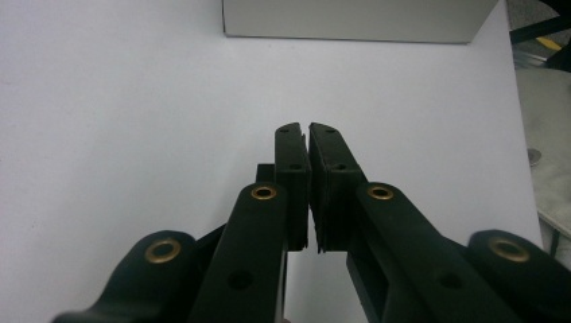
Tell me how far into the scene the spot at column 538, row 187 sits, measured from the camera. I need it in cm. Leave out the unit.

19.1

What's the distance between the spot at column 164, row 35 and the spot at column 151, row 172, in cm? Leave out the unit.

8.5

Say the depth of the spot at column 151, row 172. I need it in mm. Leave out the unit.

130

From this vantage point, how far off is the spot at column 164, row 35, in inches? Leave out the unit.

6.5

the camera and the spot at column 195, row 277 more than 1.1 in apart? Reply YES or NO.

YES

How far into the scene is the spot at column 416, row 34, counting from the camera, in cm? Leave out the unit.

18.4

